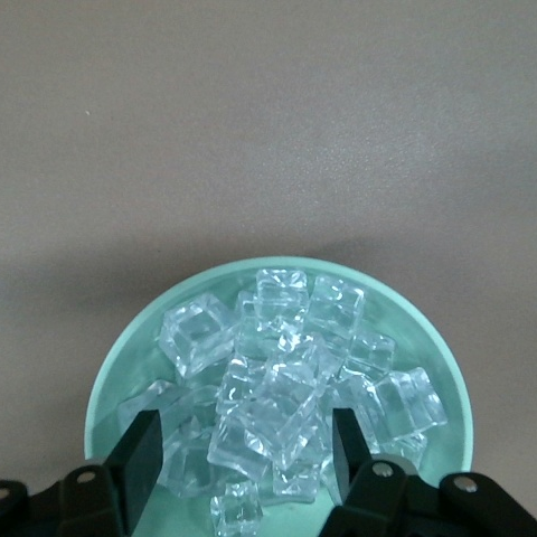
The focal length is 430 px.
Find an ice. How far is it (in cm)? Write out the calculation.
Location: (199, 329)
Endpoints: (164, 352), (233, 314)
Size in pixels = √((233 − 164)² + (352 − 314)²) = 79 px
Physical size ≈ 2.9 cm
Distance from the camera = focal length × physical size ÷ size in pixels = 430 × 2.9 ÷ 79 = 15.8 cm
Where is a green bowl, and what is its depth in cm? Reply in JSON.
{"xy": [134, 363], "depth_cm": 15.7}
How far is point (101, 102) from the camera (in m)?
0.186
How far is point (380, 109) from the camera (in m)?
0.188
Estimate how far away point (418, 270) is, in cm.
19.7
